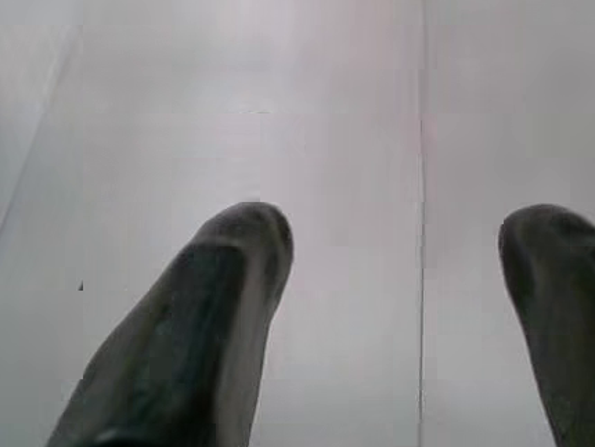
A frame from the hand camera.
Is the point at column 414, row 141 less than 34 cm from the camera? no
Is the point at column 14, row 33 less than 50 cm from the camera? no
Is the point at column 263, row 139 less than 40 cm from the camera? no
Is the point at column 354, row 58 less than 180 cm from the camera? yes
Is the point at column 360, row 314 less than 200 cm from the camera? yes
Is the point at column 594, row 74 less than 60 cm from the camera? no
